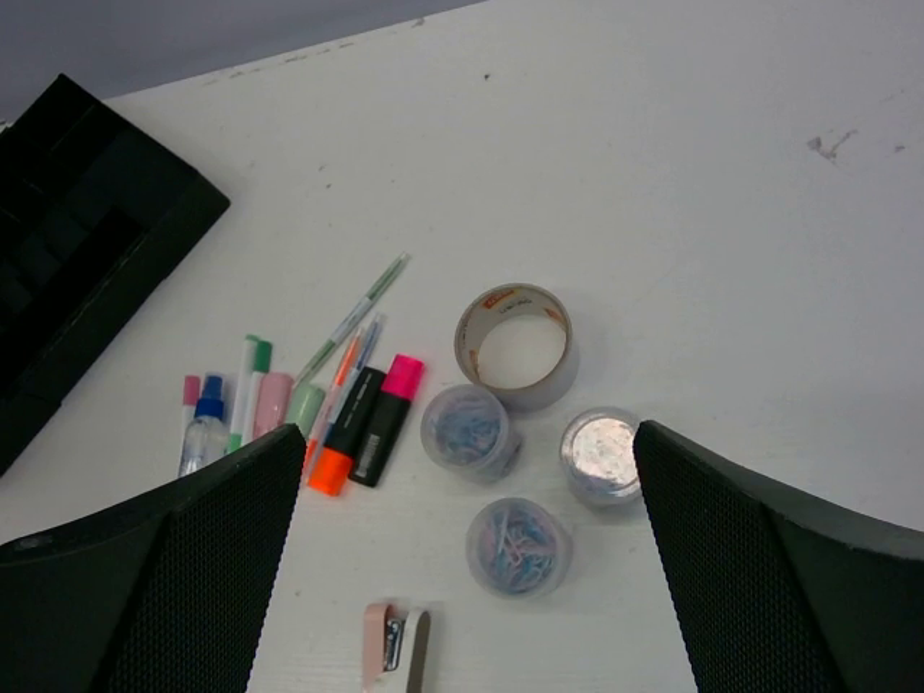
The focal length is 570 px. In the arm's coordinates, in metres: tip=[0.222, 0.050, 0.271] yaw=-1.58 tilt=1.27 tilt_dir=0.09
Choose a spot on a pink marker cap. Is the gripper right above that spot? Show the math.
Pink marker cap: pixel (402, 381)
Going straight down, the gripper lands at: (589, 519)
Error right in the picture ≈ -0.135 m
Error up in the picture ≈ 0.106 m
Picture right, in the arm's axes = (cos(yaw), sin(yaw)) = (cos(-1.58), sin(-1.58)) = (-0.009, -1.000)
Picture up, in the arm's axes = (-sin(yaw), cos(yaw)) = (1.000, -0.009)
Move = error right × picture right + error up × picture up = -0.135 × (-0.009, -1.000) + 0.106 × (1.000, -0.009) = (0.107, 0.134) m
Target = tip + move = (0.222, 0.050) + (0.107, 0.134) = (0.329, 0.184) m
Length of the move = √(0.107² + 0.134²) = 0.171 m
Lined up (within 0.02 m)? 0.171 ≥ 0.02, so no
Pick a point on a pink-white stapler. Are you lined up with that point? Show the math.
Pink-white stapler: pixel (396, 635)
Going straight down, the gripper lands at: (589, 519)
Error right in the picture ≈ -0.128 m
Error up in the picture ≈ -0.074 m
Picture right, in the arm's axes = (cos(yaw), sin(yaw)) = (cos(-1.58), sin(-1.58)) = (-0.009, -1.000)
Picture up, in the arm's axes = (-sin(yaw), cos(yaw)) = (1.000, -0.009)
Move = error right × picture right + error up × picture up = -0.128 × (-0.009, -1.000) + (-0.074) × (1.000, -0.009) = (-0.073, 0.129) m
Target = tip + move = (0.222, 0.050) + (-0.073, 0.129) = (0.149, 0.179) m
Length of the move = √((-0.073)² + 0.129²) = 0.148 m
Lined up (within 0.02 m)? 0.148 ≥ 0.02, so no
